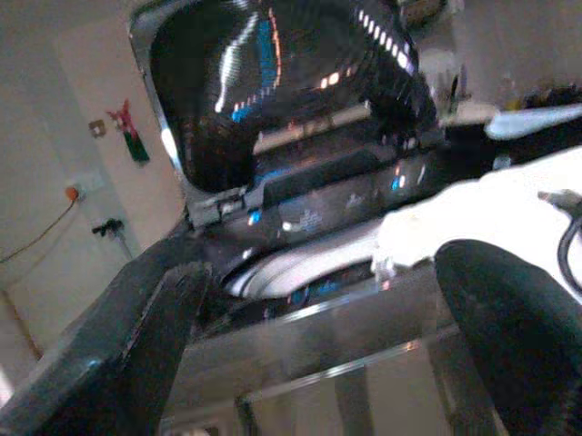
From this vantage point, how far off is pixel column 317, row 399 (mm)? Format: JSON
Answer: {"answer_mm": 298}
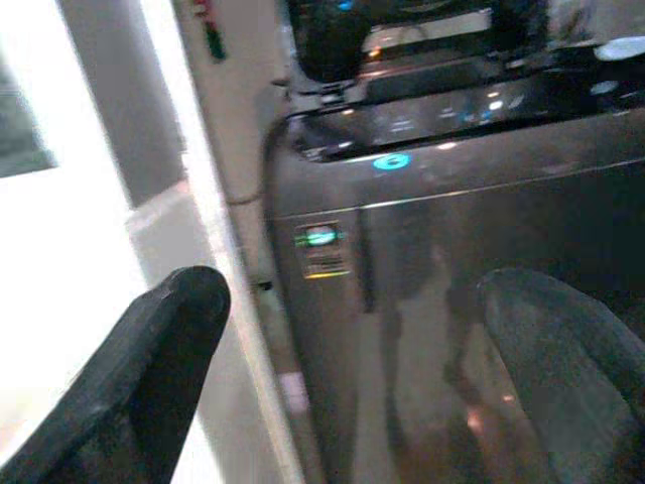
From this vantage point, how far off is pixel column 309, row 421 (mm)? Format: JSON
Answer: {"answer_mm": 562}
